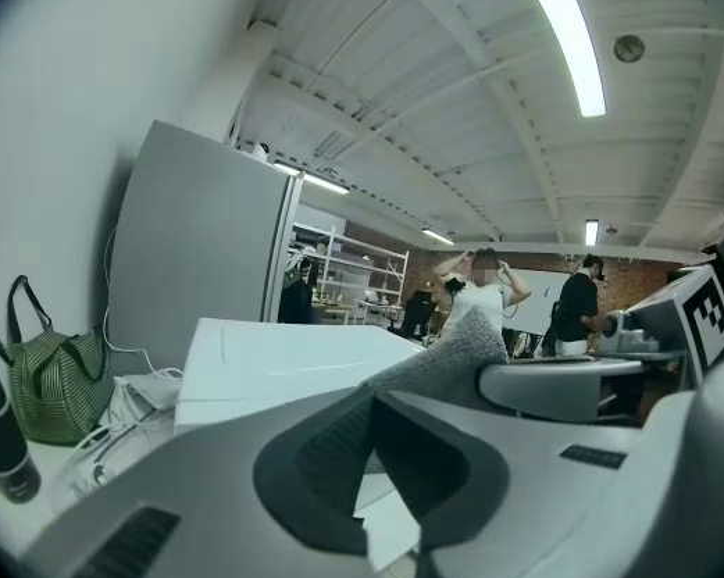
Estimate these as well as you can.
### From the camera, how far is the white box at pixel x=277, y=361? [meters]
0.30

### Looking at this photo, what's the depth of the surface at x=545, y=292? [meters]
2.57

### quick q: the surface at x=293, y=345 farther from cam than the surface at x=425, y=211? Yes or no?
No.

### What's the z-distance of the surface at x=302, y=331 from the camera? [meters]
0.48

